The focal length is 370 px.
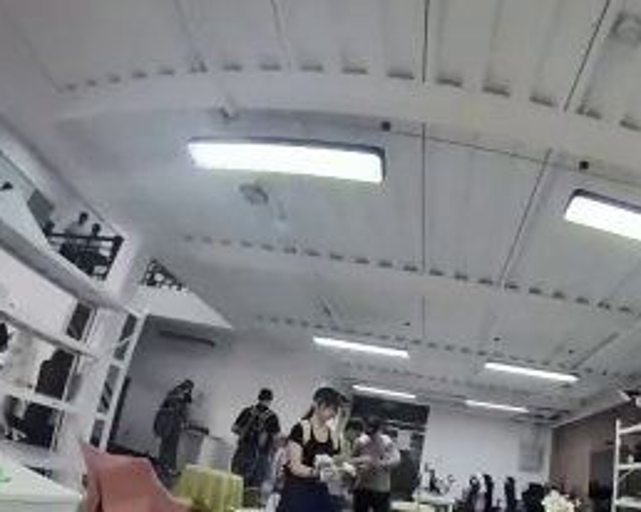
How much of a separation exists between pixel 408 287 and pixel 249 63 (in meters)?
2.23

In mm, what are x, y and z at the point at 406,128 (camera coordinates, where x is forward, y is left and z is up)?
(2102, -434, 721)

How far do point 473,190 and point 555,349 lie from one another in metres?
2.61

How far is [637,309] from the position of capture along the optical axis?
2542 mm

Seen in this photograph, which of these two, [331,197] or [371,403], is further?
[371,403]

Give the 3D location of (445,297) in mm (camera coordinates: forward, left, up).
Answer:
(3430, -1162, -360)

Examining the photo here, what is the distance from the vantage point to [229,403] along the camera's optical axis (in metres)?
4.72

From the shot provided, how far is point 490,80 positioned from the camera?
5.470 ft

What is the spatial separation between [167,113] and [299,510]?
8.568 feet

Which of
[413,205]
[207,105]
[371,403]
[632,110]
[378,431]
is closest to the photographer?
[632,110]

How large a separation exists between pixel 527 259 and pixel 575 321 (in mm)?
1050

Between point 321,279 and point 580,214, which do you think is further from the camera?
point 321,279

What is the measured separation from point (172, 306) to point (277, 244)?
2.44 metres

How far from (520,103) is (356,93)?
0.78 m

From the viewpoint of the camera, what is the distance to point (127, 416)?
190.76 inches

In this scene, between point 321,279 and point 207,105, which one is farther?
point 321,279

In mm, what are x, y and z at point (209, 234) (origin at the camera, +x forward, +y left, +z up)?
(3868, 1052, 216)

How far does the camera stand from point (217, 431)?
4.59 metres

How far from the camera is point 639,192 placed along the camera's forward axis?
1689 millimetres

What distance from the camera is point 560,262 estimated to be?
249.5 cm

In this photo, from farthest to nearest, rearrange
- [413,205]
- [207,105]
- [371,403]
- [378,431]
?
[371,403], [378,431], [413,205], [207,105]

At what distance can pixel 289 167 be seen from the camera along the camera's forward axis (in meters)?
2.12

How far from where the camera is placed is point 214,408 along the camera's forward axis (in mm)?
4734
